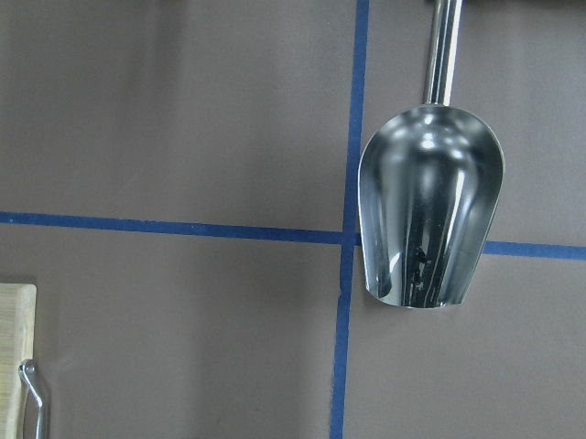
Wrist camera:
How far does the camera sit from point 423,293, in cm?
30.8 centimeters
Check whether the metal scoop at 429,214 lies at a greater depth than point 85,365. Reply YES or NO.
NO
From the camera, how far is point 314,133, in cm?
34.2 centimeters
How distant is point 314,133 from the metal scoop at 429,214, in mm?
111 millimeters
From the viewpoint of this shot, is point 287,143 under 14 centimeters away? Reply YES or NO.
NO
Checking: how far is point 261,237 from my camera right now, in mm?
342 millimeters
